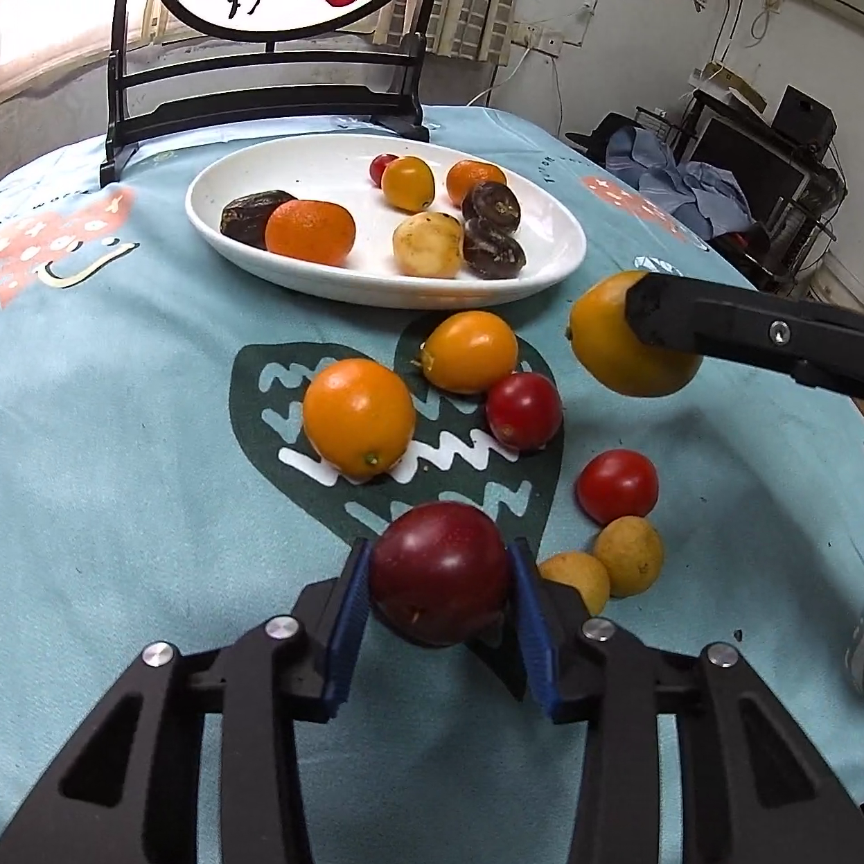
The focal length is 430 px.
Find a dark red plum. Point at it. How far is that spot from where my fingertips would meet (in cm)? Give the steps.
Where the fingertips would meet: pixel (437, 550), depth ≈ 13.1 cm
Dark red plum: pixel (439, 572), depth ≈ 9.9 cm
Ahead = object depth − fingertip depth = 9.9 − 13.1 = -3.2 cm
Right of the fingertips ≈ 0.1 cm
Down from the fingertips ≈ -0.3 cm
Distance = √(ahead² + right² + down²) = √((-3.2)² + 0.1² + (-0.3)²) = 3.2 cm
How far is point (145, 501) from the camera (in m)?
0.120
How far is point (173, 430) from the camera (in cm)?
13.8
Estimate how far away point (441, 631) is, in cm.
10.3
